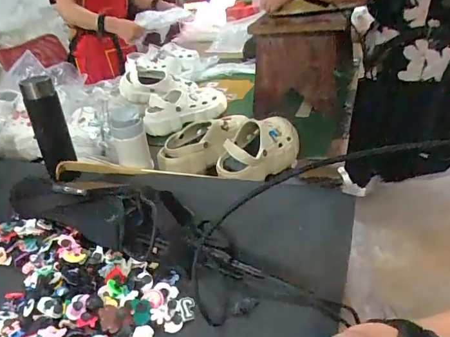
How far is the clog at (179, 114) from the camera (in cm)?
123.4
